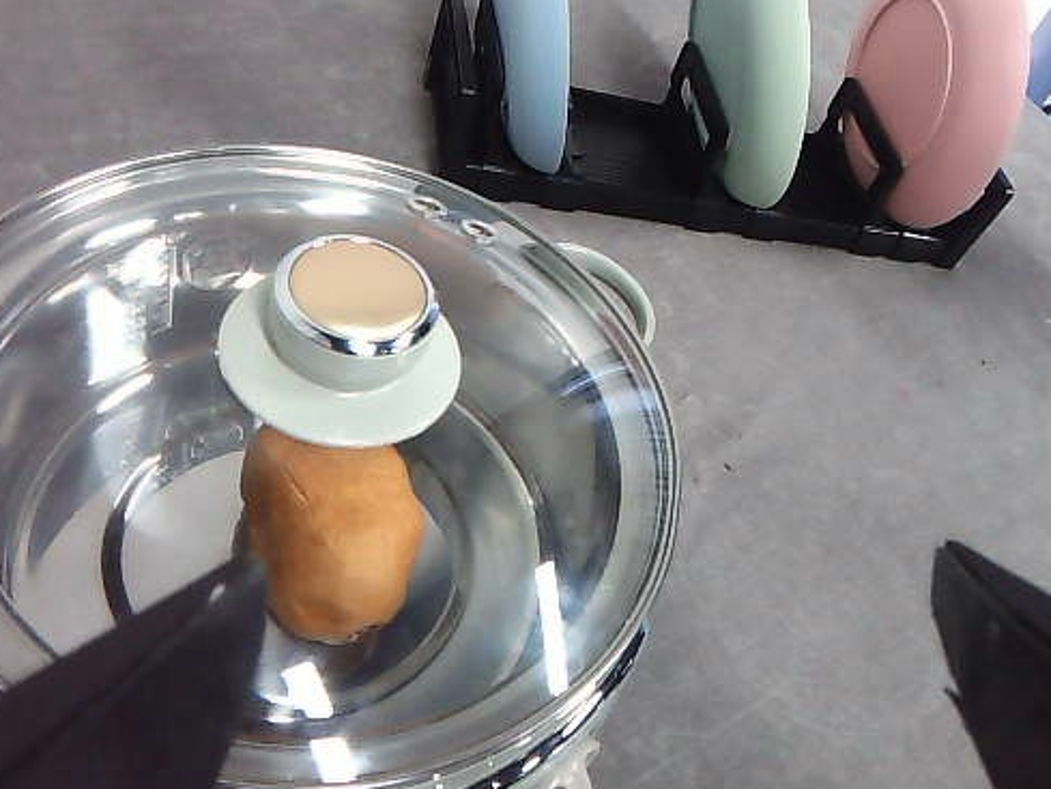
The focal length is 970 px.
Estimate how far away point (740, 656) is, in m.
0.473
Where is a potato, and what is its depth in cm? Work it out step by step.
Position in the image: (332, 540)
Edge pixels: (247, 527), (417, 553)
Span in pixels = √((417 - 247)² + (553 - 527)²) = 172 px
True span ≈ 6.1 cm
Distance = focal length · true span / span in pixels = 970 · 6.1 / 172 = 34.4 cm
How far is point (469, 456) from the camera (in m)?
0.444
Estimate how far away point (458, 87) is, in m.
0.592
